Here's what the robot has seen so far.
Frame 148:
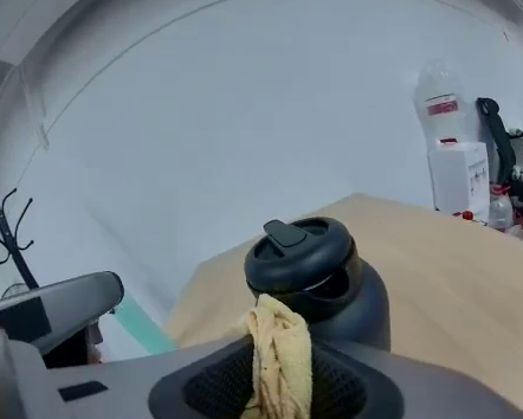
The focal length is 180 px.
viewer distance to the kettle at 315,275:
10.9 centimeters.
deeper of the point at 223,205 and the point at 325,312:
The point at 223,205.
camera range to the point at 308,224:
16.8 centimeters.
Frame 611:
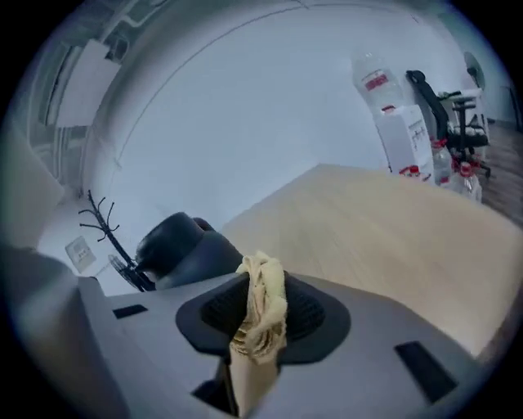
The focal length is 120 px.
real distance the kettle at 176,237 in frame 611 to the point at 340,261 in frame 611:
27.4 centimeters.
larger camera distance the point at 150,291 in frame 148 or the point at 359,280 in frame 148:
The point at 150,291 in frame 148.
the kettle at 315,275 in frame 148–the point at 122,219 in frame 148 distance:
129.7 centimeters.
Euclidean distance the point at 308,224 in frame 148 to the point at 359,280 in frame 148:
6.9 centimeters.
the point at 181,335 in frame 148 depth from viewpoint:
43.1 centimeters.
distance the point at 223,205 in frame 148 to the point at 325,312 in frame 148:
95.0 centimeters.
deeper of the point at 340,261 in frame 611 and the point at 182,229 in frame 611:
The point at 340,261 in frame 611.
